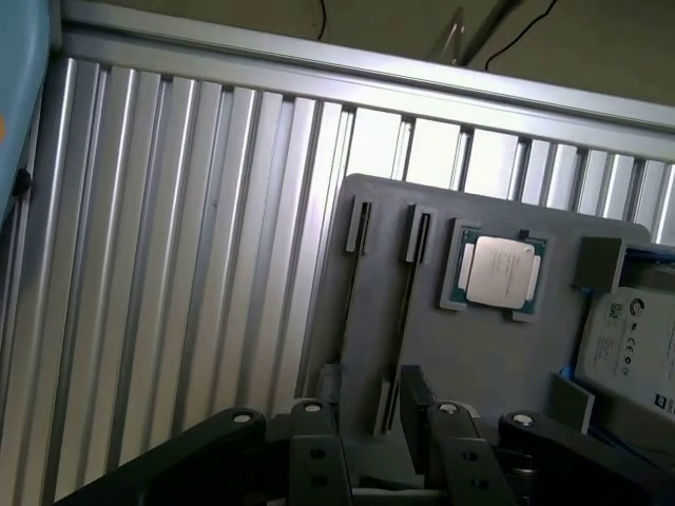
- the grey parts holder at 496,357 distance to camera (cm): 28
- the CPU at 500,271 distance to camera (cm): 26
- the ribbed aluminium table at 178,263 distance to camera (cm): 28
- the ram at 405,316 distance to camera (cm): 27
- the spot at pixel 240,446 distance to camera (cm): 9
